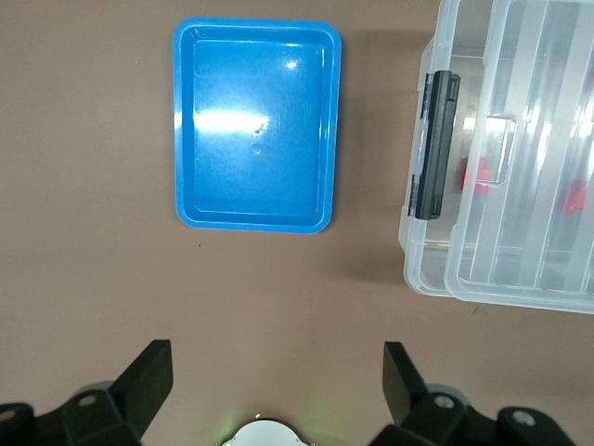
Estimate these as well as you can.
Test: the blue tray width greater than 13 cm? (Y/N)

Y

